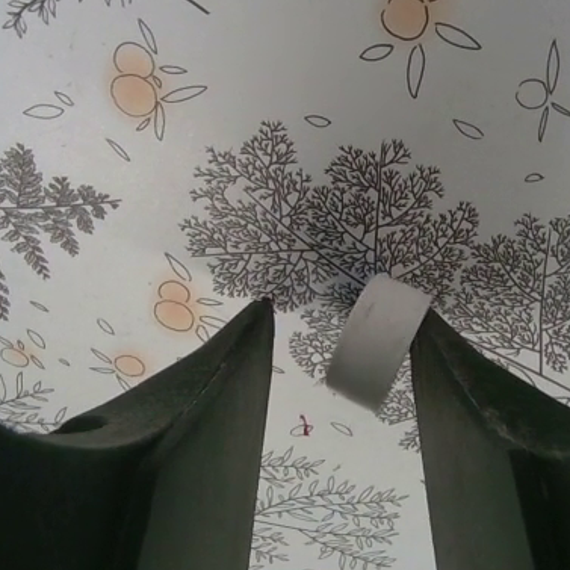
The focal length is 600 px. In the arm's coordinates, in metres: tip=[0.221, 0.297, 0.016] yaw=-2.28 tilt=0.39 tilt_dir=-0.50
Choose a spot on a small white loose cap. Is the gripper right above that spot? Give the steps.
Small white loose cap: pixel (375, 340)
Where the gripper would land: (340, 315)
Error right in the picture ~ 0.009 m
Error up in the picture ~ 0.001 m
Picture right, in the arm's axes = (cos(yaw), sin(yaw)) = (cos(-2.28), sin(-2.28)) = (-0.651, -0.759)
Picture up, in the arm's axes = (-sin(yaw), cos(yaw)) = (0.759, -0.651)
Move = error right * picture right + error up * picture up = 0.009 * (-0.651, -0.759) + 0.001 * (0.759, -0.651) = (-0.005, -0.007) m
Target = tip + move = (0.221, 0.297) + (-0.005, -0.007) = (0.216, 0.290) m
Length of the move = sqrt((-0.005)**2 + (-0.007)**2) = 0.009 m
Lined up (within 0.02 m)? 0.009 < 0.02, so yes
